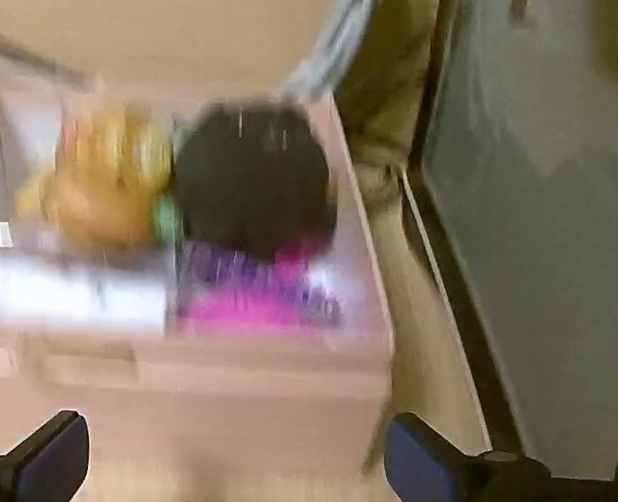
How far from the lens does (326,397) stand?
0.643 feet

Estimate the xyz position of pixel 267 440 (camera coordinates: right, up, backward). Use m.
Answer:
(-0.013, -0.062, -0.206)

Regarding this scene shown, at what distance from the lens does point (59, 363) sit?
180 mm

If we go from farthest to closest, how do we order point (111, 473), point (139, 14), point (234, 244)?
point (139, 14), point (234, 244), point (111, 473)

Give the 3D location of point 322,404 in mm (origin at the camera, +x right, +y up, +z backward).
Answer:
(5, -48, -197)

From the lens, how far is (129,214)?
25.7cm

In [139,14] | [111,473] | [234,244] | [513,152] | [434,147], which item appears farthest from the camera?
[139,14]

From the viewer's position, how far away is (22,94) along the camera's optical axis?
0.322 meters

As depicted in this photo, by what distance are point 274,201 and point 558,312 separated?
0.131m

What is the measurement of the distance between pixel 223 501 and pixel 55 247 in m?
0.123

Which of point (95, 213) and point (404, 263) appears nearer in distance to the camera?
point (95, 213)

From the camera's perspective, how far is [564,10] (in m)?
0.229

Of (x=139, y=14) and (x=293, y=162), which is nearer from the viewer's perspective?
(x=293, y=162)

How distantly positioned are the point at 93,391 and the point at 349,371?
0.079 m

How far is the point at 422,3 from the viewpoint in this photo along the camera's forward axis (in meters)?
0.386

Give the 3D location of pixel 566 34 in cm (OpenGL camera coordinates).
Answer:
(10.2, 8.3, -22.5)

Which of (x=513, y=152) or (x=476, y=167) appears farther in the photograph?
(x=476, y=167)

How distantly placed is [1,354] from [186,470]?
7.9 cm

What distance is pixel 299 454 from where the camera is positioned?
21.1cm

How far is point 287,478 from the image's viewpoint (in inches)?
8.82

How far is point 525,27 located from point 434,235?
11.3 centimetres

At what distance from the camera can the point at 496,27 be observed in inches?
11.16

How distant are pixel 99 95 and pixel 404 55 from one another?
18.9cm
